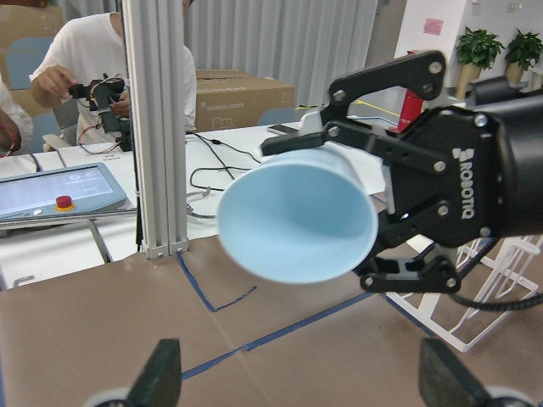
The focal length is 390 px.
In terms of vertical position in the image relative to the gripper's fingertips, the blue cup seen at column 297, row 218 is further up.
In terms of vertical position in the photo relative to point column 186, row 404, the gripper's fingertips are further up.
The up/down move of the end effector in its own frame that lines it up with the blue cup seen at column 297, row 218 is 4 cm up.
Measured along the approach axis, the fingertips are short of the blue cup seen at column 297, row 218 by 8 cm.
